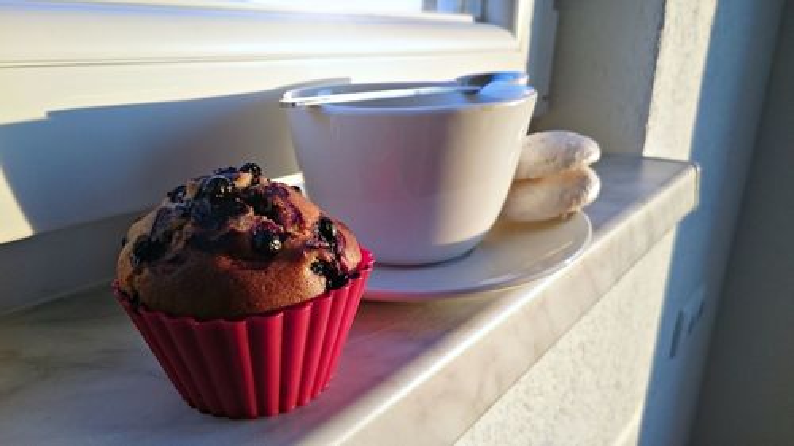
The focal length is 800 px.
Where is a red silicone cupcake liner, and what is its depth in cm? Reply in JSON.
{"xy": [253, 353], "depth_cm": 23.4}
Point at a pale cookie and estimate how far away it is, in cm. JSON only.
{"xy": [551, 196], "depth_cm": 38.7}
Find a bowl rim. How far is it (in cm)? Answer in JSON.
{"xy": [400, 110], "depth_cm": 29.4}
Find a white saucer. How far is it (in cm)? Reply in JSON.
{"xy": [488, 262], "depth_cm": 34.4}
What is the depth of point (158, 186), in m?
0.320
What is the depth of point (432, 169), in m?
0.307
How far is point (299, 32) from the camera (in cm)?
36.6
